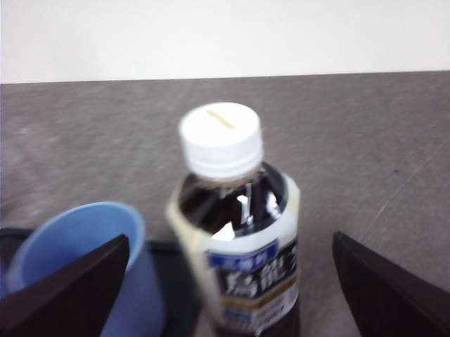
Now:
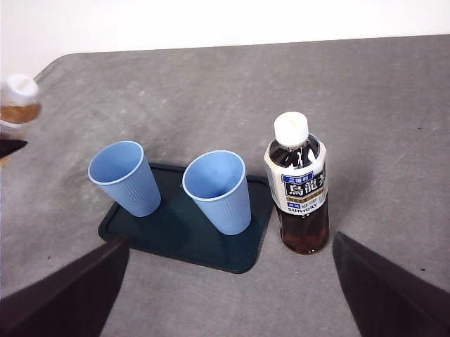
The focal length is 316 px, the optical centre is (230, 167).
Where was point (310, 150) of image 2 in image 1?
[268, 192]
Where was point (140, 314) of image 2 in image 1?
out of view
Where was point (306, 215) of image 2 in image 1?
[264, 330]
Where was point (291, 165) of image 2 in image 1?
[228, 227]
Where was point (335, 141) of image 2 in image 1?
hidden
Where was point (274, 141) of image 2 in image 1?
[188, 175]
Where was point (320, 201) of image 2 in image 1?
[291, 300]
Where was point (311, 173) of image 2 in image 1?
[274, 244]
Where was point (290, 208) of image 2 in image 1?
[228, 323]
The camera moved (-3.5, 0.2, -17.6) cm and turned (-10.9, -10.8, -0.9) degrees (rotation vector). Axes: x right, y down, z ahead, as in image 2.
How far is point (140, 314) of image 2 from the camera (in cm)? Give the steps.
In image 1: out of view, so can't triangulate
Estimated depth ≈ 41.6 cm
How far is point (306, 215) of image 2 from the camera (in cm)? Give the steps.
In image 1: (264, 330)
Lens distortion: small
Without the rotation = (264, 330) rotated by (10.9, 10.8, 0.9) degrees = (319, 265)
Disparity in y = 265 - 215 = 50 px
Pixels from centre = 265 - 167 = 98 px
Depth = (focal length × move down - pixels from centre × move ahead) / disparity = (316 × 0.2 - 98 × (-17.6)) / 50 = (63.2 - (-1724.8)) / 50 = 1788 / 50 = 35.8 cm
